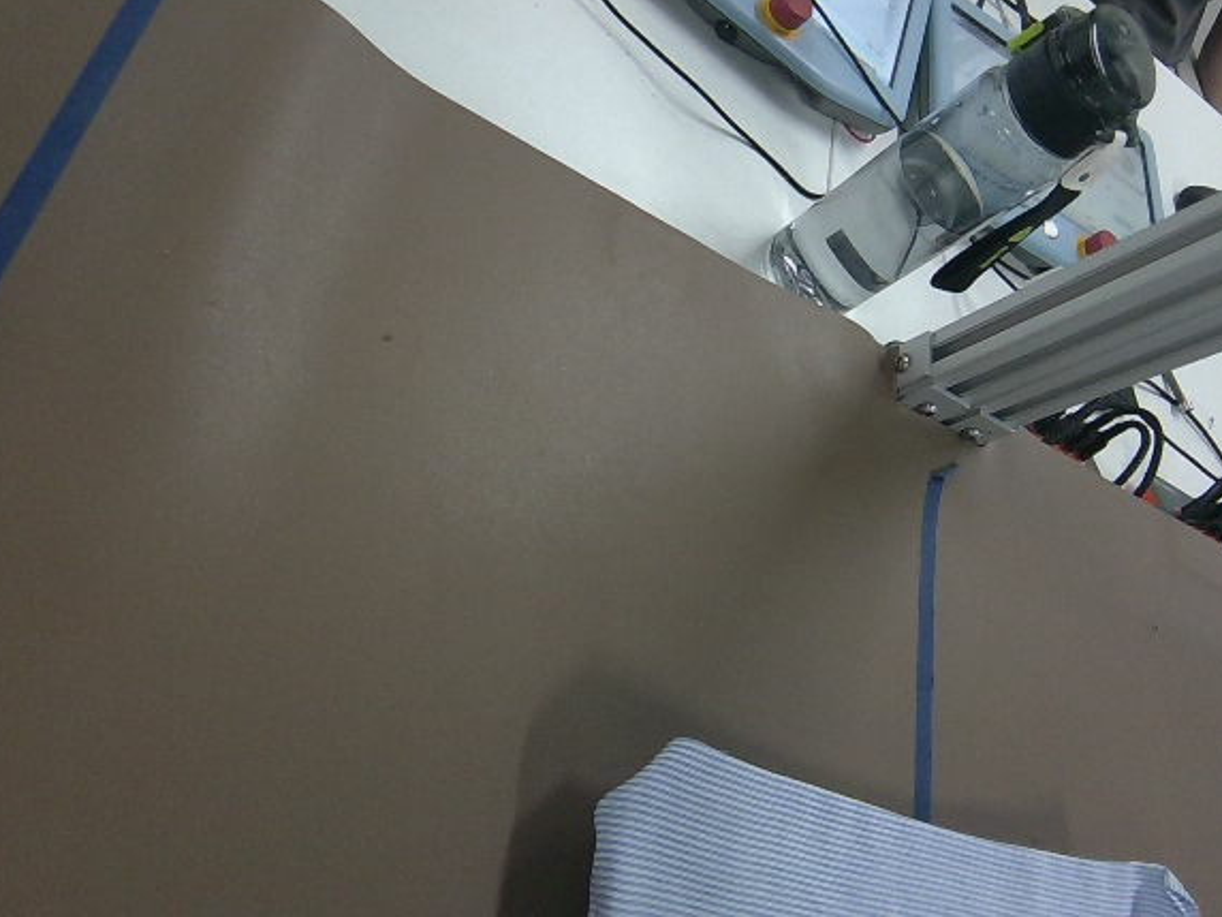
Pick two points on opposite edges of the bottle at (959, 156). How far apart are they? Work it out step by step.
Real size ≈ 6.5 cm
Opposite edges: (929, 116), (1001, 212)
Size in pixels = √((1001 - 929)² + (212 - 116)²) = 120 px
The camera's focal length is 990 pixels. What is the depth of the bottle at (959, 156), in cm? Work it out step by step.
Distance = focal length × real size / size in pixels = 990 × 6.5 / 120 = 53.6 cm
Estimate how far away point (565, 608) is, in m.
0.361
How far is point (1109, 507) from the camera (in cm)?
57.5
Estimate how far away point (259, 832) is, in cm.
28.3
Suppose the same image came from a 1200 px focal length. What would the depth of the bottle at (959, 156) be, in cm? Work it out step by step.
Distance = focal length × real size / size in pixels = 1200 × 6.5 / 120 = 65.0 cm
